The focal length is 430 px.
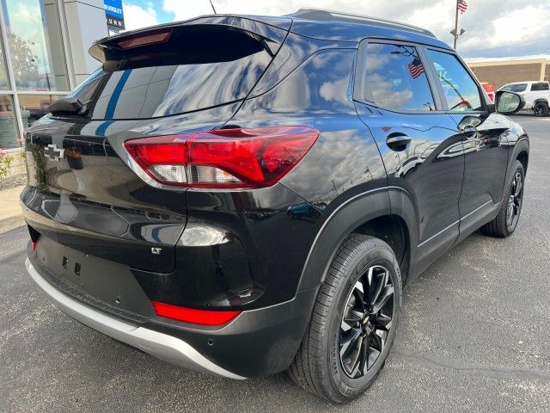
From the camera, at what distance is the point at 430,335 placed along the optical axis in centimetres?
275

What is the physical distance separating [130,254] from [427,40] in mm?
2443

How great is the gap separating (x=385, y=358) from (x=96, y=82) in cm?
214

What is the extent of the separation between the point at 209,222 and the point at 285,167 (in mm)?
365

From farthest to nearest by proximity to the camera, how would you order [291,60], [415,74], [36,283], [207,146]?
[415,74]
[36,283]
[291,60]
[207,146]

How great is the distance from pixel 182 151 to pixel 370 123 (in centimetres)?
99

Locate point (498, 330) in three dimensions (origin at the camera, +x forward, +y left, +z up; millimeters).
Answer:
(2781, -1439, -798)

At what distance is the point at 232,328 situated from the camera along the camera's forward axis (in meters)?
1.67

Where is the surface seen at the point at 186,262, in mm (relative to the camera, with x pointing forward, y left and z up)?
(1629, 335, -212)

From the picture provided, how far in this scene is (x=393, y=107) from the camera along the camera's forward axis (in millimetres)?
2430

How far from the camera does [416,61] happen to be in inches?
110

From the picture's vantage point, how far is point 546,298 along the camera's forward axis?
3186 millimetres

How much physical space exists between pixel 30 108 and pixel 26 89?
0.36 m

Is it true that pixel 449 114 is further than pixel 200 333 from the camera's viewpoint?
Yes

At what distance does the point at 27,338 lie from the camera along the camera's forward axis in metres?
2.80

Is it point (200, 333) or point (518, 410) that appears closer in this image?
point (200, 333)

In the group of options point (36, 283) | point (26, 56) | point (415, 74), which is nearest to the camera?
point (36, 283)

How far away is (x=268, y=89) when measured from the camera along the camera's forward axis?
181 centimetres

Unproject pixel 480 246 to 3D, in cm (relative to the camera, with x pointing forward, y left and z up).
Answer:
(429, -204, -40)

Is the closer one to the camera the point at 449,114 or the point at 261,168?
the point at 261,168

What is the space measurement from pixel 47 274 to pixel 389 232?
6.19ft

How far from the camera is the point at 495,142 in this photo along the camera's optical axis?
3566 millimetres

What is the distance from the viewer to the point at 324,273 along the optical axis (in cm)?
186
